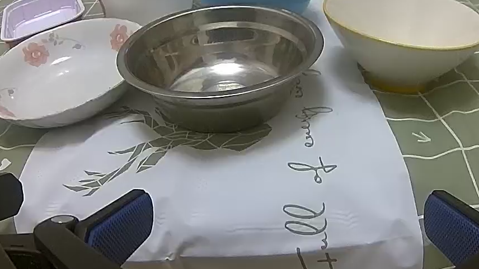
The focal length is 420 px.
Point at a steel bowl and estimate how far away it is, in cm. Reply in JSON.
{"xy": [217, 69], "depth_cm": 39.4}
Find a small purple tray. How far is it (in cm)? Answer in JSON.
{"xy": [50, 8], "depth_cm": 56.7}
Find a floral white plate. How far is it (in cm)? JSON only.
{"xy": [59, 76], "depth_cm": 41.0}
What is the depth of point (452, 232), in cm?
10.8
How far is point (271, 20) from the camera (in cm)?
38.6
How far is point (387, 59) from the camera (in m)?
0.33
